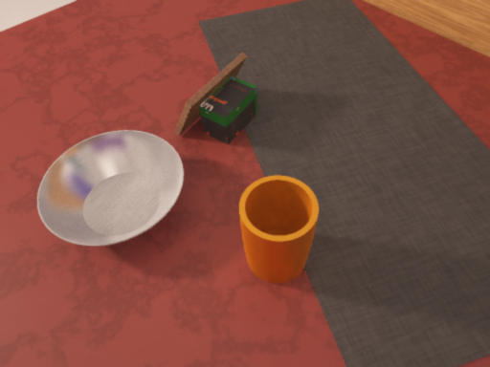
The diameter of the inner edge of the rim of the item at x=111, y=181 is 144 mm.
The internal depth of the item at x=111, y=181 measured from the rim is 37 mm.
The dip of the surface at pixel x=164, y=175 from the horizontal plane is 46°.
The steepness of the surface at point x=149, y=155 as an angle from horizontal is 48°.
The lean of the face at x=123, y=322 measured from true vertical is 90°.
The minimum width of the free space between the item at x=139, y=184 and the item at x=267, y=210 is 73 mm.
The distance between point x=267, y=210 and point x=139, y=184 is 161 mm.
